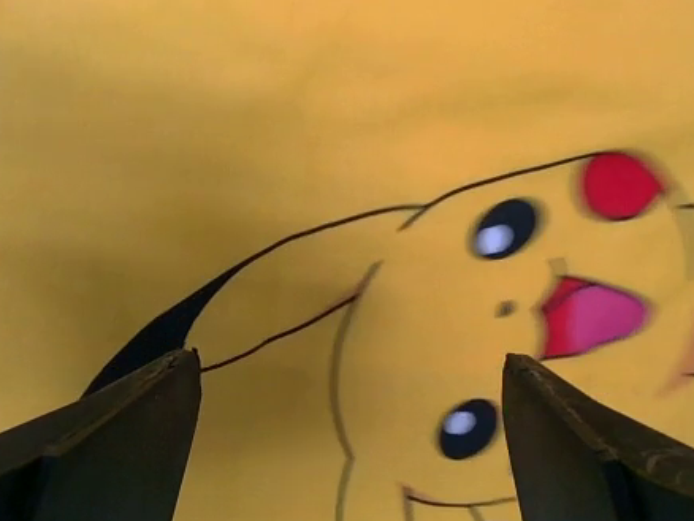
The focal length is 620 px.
**Question:** How far back from the lens is the yellow cloth seen at (x=125, y=100) in centimetres? Digits only.
**Answer:** 18.2

**Question:** The yellow cloth seen at (x=125, y=100), left of the hand or right of it?
**Answer:** left

